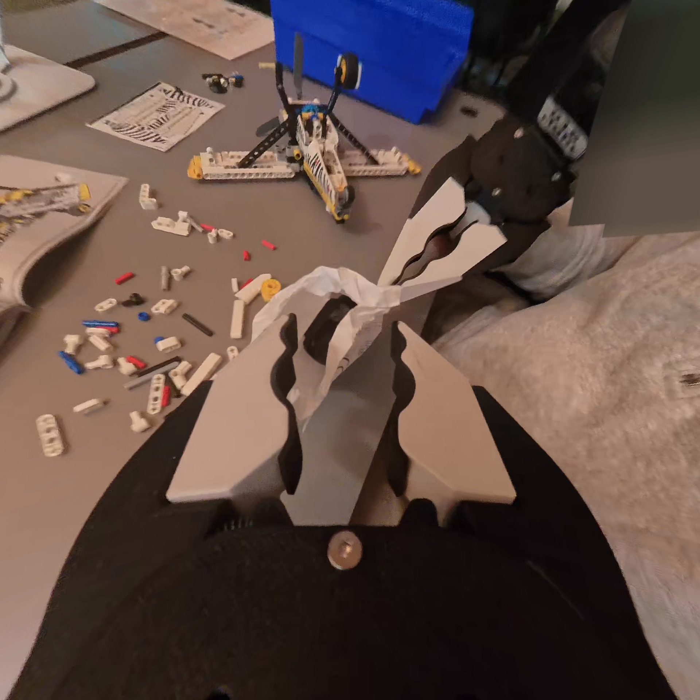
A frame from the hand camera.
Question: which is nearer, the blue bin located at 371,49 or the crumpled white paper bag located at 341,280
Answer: crumpled white paper bag

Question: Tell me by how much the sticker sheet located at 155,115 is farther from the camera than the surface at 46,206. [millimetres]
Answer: 105

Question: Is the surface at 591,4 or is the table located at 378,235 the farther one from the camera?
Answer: surface at 591,4

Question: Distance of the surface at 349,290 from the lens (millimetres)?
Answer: 148

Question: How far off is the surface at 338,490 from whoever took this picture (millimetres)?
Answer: 211

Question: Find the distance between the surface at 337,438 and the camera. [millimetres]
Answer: 228

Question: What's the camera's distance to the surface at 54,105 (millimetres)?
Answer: 362

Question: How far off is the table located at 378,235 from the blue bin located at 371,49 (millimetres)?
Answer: 318

